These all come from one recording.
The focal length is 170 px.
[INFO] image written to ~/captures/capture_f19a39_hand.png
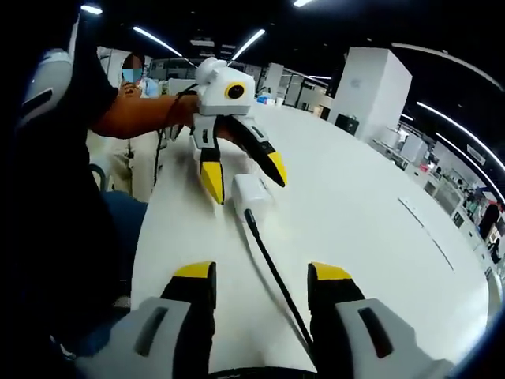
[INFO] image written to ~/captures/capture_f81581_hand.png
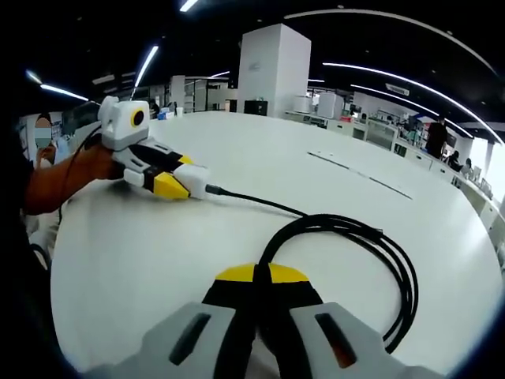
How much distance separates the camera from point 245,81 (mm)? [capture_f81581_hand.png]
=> 2731 mm
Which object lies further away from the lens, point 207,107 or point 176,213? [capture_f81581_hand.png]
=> point 207,107
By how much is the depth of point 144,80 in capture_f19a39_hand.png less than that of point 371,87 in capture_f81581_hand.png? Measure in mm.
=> 3148 mm
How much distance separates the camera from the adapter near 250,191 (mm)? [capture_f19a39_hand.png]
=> 183 mm
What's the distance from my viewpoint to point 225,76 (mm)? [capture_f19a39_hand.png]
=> 169 mm
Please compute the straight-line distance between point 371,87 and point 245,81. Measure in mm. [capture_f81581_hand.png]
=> 4661 mm
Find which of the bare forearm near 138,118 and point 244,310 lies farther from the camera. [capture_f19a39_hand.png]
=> the bare forearm near 138,118
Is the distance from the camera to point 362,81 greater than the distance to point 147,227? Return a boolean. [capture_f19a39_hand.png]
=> true
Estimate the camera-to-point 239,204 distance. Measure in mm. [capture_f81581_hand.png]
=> 212 mm
